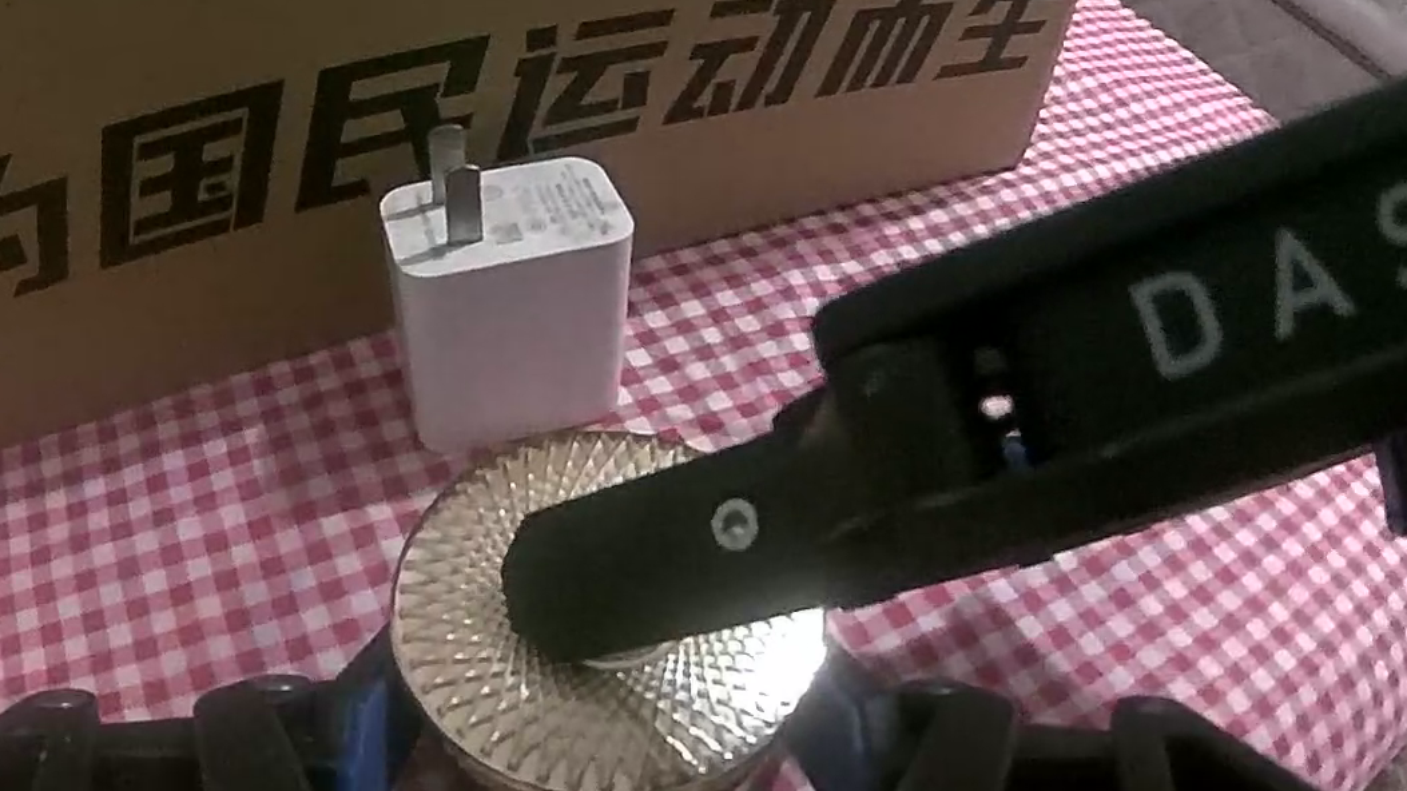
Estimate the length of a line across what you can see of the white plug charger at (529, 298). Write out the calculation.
Physical span ≈ 4.3 cm
Edges: (395, 318), (628, 285)
Apparent span = √((628 − 395)² + (318 − 285)²) = 235 px
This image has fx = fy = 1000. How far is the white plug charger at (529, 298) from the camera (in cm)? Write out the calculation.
Depth = focal length × physical span / apparent span = 1000 × 4.3 / 235 = 18.3 cm
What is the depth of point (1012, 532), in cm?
6.4
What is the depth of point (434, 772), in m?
0.156
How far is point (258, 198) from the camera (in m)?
0.182
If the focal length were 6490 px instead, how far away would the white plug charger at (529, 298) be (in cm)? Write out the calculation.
Depth = focal length × physical span / apparent span = 6490 × 4.3 / 235 = 118.8 cm
